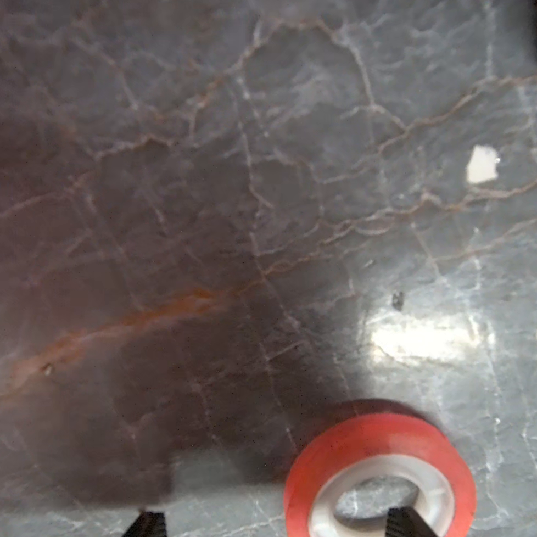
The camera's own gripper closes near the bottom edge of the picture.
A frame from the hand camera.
<question>Vertically, in the tool's frame, how far is it from the tool tip's line to the red tape roll at pixel (x=378, y=441)? No need to be exact.</question>
<answer>0.02 metres up.</answer>
<question>Am I to the right of the red tape roll at pixel (x=378, y=441), meaning I should slide left?</question>
<answer>No</answer>
